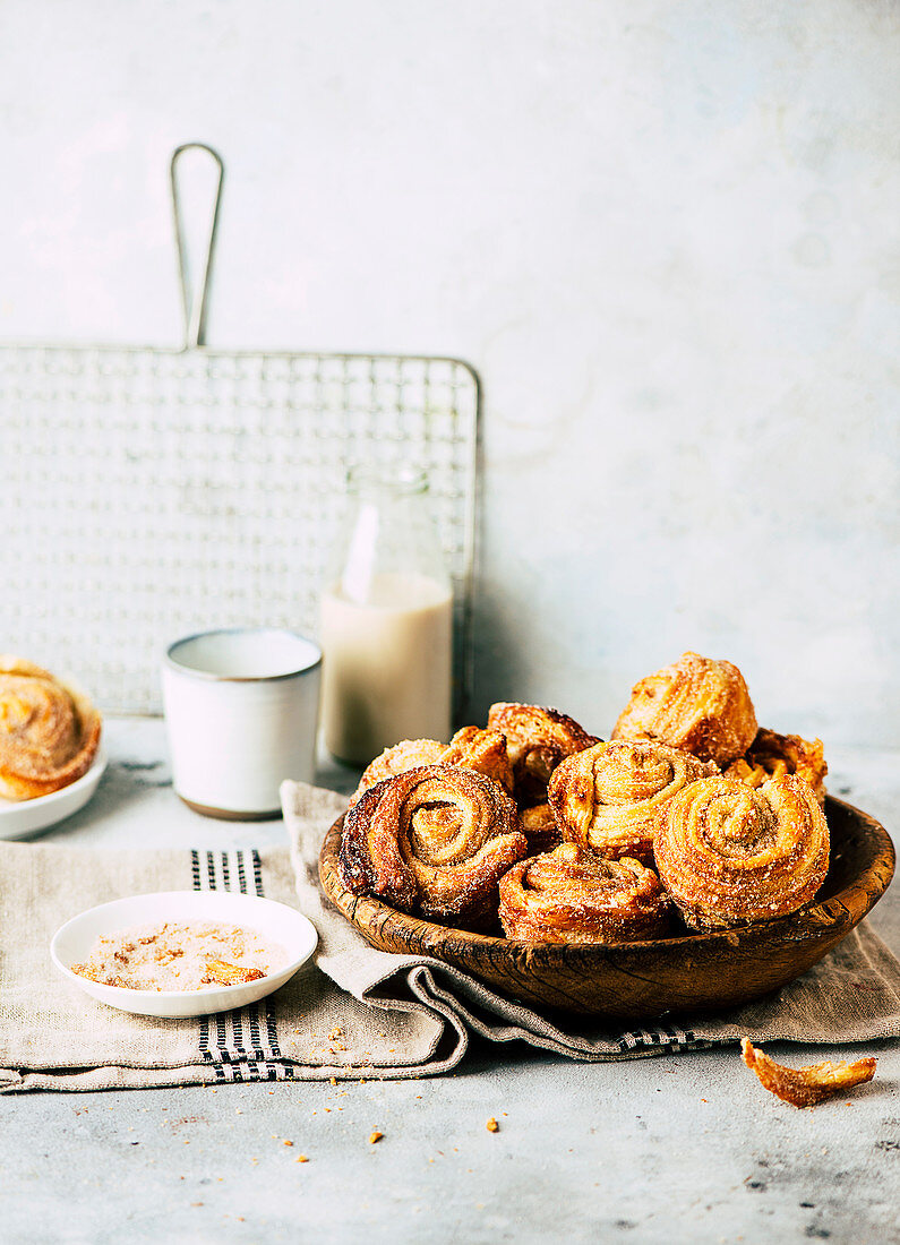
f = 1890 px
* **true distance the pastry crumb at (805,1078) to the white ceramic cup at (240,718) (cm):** 35.4
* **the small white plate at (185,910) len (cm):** 11.6
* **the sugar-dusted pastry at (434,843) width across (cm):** 7.6
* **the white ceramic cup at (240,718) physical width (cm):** 7.8
